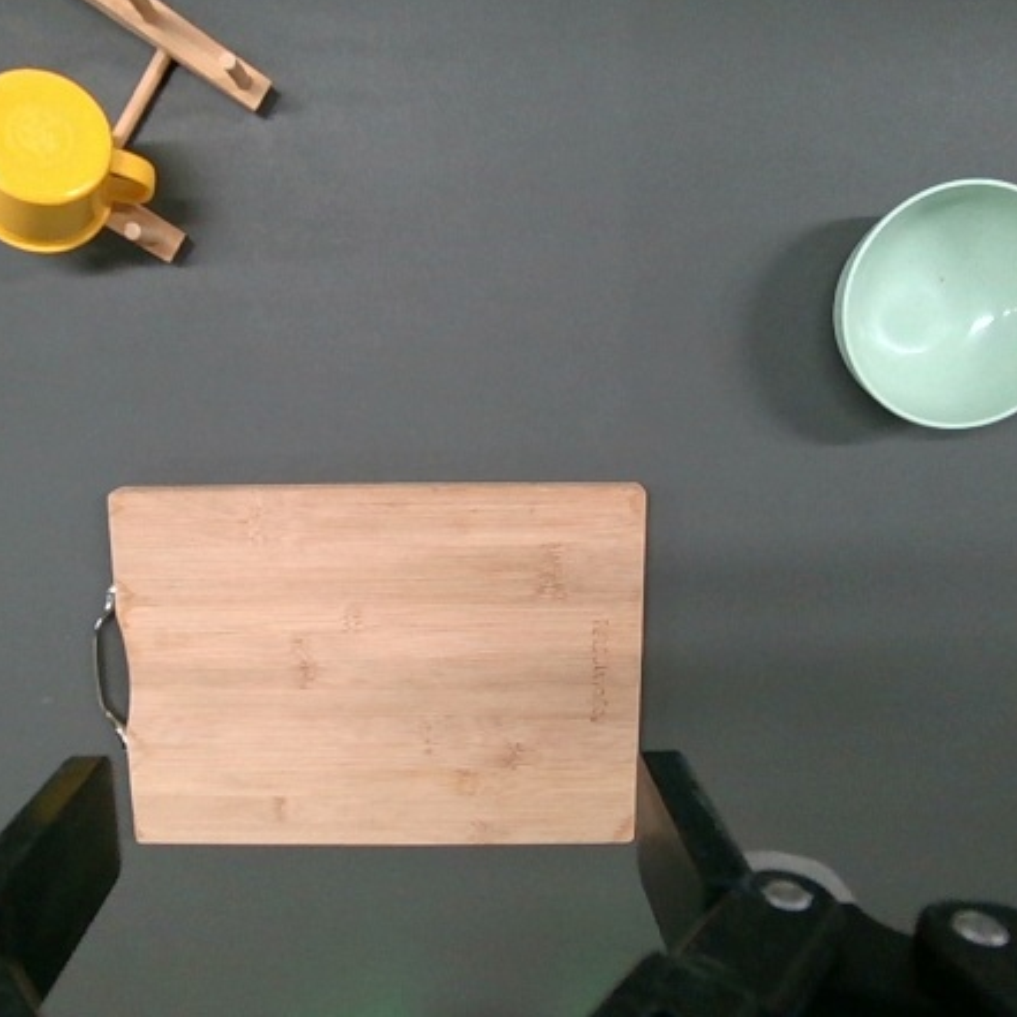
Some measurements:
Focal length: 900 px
[request] If a hand at the photo's centre reaches for the yellow cup, does it go right or left?
[reply] left
[request] If someone claimed the wooden cutting board seen at x=370, y=665 is larger than the yellow cup, would they be in error?
[reply] no
